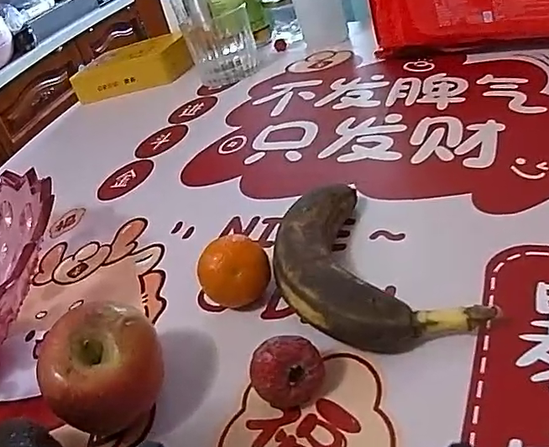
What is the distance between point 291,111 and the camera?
1.596 feet

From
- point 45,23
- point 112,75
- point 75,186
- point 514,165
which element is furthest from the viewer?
point 45,23

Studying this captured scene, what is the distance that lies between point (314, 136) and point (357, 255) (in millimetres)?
164

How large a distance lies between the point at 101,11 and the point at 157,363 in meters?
1.843

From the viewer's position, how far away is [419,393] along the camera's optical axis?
0.212 metres

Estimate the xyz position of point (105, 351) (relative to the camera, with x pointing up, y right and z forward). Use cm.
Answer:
(-5.6, -7.8, 22.1)

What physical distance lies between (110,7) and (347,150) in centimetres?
173.3

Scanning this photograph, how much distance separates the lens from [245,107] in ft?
1.734

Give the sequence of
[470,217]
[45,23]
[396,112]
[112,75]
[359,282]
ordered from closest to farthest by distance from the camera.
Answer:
[359,282]
[470,217]
[396,112]
[112,75]
[45,23]

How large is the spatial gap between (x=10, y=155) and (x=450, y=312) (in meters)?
1.452

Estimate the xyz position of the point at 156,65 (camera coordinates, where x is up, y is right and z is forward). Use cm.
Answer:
(22.2, -16.2, 67.4)

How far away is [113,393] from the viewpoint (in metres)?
0.213

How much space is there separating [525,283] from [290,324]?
0.128 meters

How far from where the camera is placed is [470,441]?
187 millimetres

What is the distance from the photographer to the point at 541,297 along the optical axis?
23.5cm

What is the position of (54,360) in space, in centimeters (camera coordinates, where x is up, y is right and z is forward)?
(-6.0, -10.4, 21.9)

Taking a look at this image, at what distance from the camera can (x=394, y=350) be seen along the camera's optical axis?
23.5 cm

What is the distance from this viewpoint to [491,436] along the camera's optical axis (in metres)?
0.185

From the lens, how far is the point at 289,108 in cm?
49.5

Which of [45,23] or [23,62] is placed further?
[45,23]

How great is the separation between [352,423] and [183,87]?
536 mm

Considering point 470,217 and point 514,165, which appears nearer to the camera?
point 470,217

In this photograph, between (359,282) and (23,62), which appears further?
(23,62)
